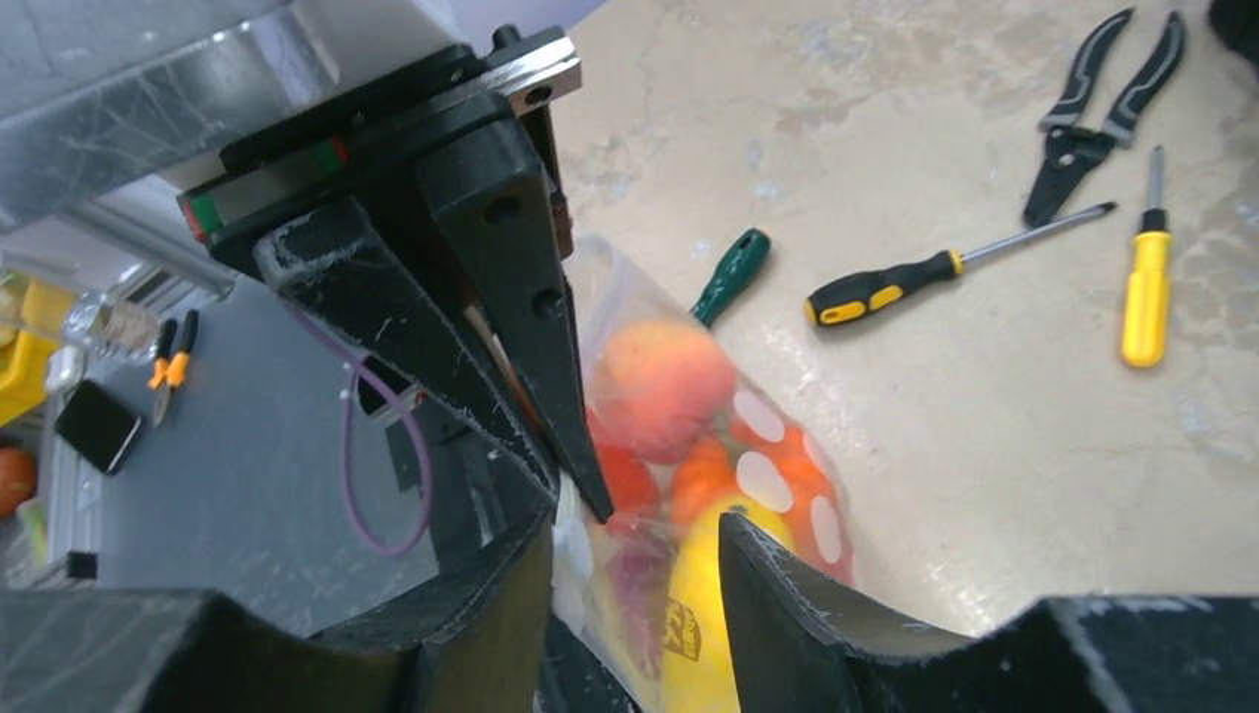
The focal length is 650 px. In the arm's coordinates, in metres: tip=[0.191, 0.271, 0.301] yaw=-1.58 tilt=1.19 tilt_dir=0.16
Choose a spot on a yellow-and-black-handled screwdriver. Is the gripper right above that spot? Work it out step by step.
Yellow-and-black-handled screwdriver: pixel (858, 293)
Where the gripper would land: (819, 604)
Offset right in the picture ~ 0.052 m
Offset up in the picture ~ 0.189 m
Picture right, in the arm's axes = (cos(yaw), sin(yaw)) = (cos(-1.58), sin(-1.58)) = (-0.009, -1.000)
Picture up, in the arm's axes = (-sin(yaw), cos(yaw)) = (1.000, -0.009)
Move = offset right * picture right + offset up * picture up = 0.052 * (-0.009, -1.000) + 0.189 * (1.000, -0.009) = (0.189, -0.054) m
Target = tip + move = (0.191, 0.271) + (0.189, -0.054) = (0.380, 0.217) m
Distance to move = sqrt(0.189**2 + (-0.054)**2) = 0.197 m
Lined up (within 0.02 m)? 0.197 >= 0.02, so no
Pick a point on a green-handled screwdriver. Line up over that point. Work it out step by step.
Green-handled screwdriver: pixel (741, 263)
Where the gripper would land: (819, 604)
Offset right in the picture ~ -0.025 m
Offset up in the picture ~ 0.235 m
Picture right, in the arm's axes = (cos(yaw), sin(yaw)) = (cos(-1.58), sin(-1.58)) = (-0.009, -1.000)
Picture up, in the arm's axes = (-sin(yaw), cos(yaw)) = (1.000, -0.009)
Move = offset right * picture right + offset up * picture up = -0.025 * (-0.009, -1.000) + 0.235 * (1.000, -0.009) = (0.235, 0.023) m
Target = tip + move = (0.191, 0.271) + (0.235, 0.023) = (0.426, 0.294) m
Distance to move = sqrt(0.235**2 + 0.023**2) = 0.236 m
Already lined up (within 0.02 m)? 0.236 >= 0.02, so no
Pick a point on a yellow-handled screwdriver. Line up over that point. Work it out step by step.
Yellow-handled screwdriver: pixel (1146, 308)
Where the gripper would land: (819, 604)
Offset right in the picture ~ 0.206 m
Offset up in the picture ~ 0.150 m
Picture right, in the arm's axes = (cos(yaw), sin(yaw)) = (cos(-1.58), sin(-1.58)) = (-0.009, -1.000)
Picture up, in the arm's axes = (-sin(yaw), cos(yaw)) = (1.000, -0.009)
Move = offset right * picture right + offset up * picture up = 0.206 * (-0.009, -1.000) + 0.150 * (1.000, -0.009) = (0.148, -0.207) m
Target = tip + move = (0.191, 0.271) + (0.148, -0.207) = (0.339, 0.064) m
Distance to move = sqrt(0.148**2 + (-0.207)**2) = 0.254 m
Already lined up (within 0.02 m)? 0.254 >= 0.02, so no
